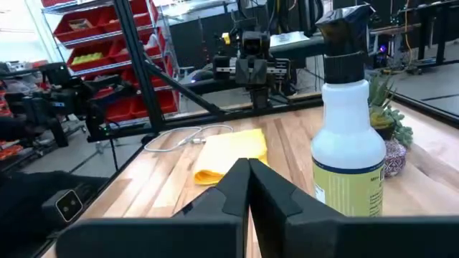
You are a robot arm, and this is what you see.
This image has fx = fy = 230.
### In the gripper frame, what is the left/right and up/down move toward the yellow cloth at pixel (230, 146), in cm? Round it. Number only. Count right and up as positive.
[-1, -17]

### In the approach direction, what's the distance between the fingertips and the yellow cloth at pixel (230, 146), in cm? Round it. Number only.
39

